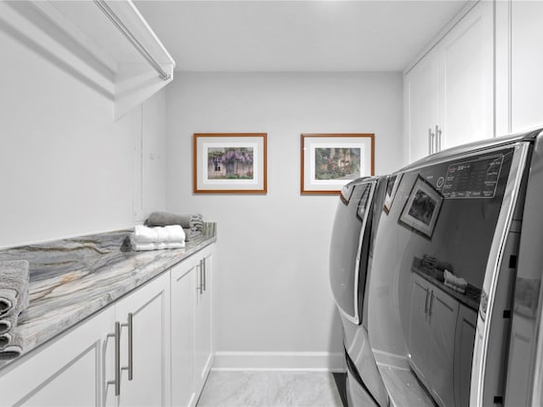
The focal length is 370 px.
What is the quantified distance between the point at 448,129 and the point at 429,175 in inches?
68.4

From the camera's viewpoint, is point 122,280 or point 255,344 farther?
point 255,344

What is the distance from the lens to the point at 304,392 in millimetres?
2523

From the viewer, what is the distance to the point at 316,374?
9.24 ft

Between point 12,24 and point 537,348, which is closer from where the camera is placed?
point 537,348

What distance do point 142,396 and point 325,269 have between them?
1.87m

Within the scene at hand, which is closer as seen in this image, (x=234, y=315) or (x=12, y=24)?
(x=12, y=24)

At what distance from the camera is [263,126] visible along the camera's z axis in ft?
9.56

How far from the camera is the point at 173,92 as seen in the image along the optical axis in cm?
292

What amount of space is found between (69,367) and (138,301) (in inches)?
15.7

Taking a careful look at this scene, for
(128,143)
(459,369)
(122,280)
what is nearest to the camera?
(459,369)

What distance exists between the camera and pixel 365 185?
1382 millimetres

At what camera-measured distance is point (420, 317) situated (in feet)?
2.06

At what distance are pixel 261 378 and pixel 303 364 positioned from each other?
36 centimetres

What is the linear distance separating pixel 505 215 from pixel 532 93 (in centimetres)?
136

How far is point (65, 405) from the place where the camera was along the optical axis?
2.53 ft

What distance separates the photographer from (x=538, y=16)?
143cm

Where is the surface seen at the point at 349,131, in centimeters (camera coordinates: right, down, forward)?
(61, -57, 290)

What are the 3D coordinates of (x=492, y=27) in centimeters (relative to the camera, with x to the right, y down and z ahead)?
(105, -84, 173)

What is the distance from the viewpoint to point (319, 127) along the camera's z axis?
2900 mm

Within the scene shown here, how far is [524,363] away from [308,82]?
8.94 feet

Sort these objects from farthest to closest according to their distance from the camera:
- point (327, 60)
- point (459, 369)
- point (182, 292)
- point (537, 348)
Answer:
point (327, 60), point (182, 292), point (459, 369), point (537, 348)

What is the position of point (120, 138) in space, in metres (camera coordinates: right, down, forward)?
(-0.85, -0.37, 2.12)
